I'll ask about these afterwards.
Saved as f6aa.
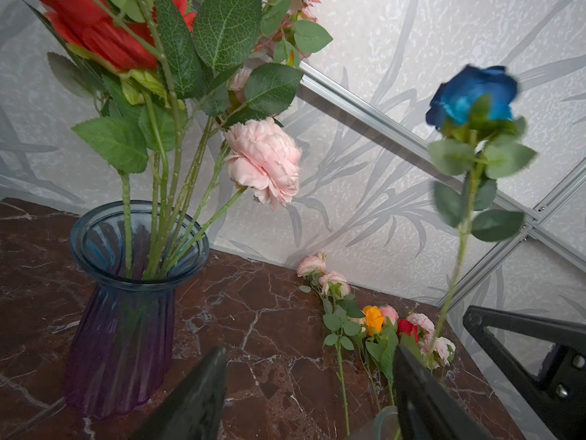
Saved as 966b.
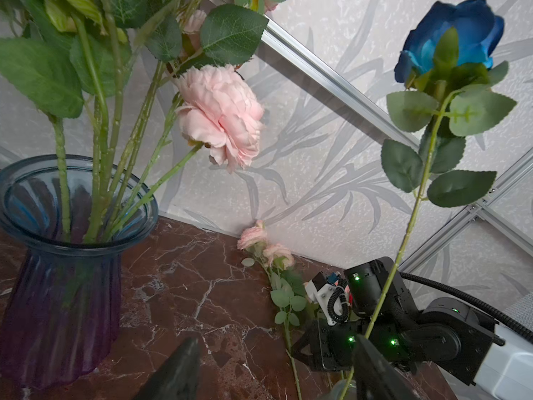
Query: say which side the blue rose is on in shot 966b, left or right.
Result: Right.
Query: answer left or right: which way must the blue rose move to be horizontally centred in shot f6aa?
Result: Left.
